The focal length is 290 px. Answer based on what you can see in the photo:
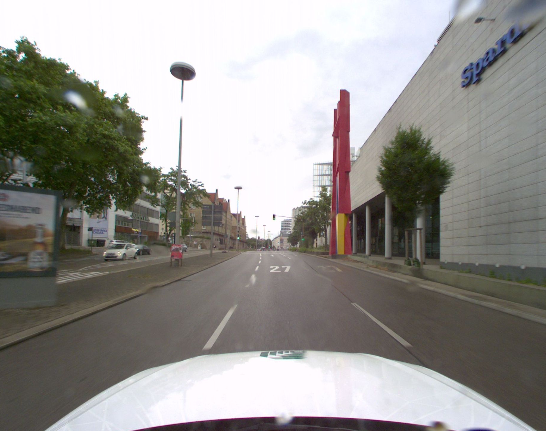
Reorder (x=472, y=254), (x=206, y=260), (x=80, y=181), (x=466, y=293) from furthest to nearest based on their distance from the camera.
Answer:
(x=80, y=181)
(x=206, y=260)
(x=472, y=254)
(x=466, y=293)

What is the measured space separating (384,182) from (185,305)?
467 inches

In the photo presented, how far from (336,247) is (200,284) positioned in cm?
2228

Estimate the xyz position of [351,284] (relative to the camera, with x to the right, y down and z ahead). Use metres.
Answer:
(2.90, 2.51, 10.31)

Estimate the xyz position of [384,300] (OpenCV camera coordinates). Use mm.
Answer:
(2920, 2198, 7280)

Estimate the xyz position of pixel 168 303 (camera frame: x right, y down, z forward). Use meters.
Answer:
(-2.68, 2.25, 7.33)

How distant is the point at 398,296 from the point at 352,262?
13.0 metres

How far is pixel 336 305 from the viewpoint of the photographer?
271 inches

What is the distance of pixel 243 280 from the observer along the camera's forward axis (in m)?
12.0

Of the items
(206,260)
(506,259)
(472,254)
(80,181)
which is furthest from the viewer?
(80,181)

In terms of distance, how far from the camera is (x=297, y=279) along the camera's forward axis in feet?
38.9

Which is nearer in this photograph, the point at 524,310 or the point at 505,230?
the point at 524,310

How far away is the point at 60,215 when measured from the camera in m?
6.83

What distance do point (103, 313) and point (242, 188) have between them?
49047 millimetres

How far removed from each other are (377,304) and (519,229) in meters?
10.4

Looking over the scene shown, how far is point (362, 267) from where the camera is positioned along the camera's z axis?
16783mm

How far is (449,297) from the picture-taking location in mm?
7599

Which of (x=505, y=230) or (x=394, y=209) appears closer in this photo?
(x=505, y=230)

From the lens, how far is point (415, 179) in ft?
47.2

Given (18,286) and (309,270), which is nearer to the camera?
(18,286)

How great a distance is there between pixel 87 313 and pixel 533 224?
53.1ft

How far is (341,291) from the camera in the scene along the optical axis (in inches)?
336

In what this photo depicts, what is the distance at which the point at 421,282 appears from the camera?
1005cm
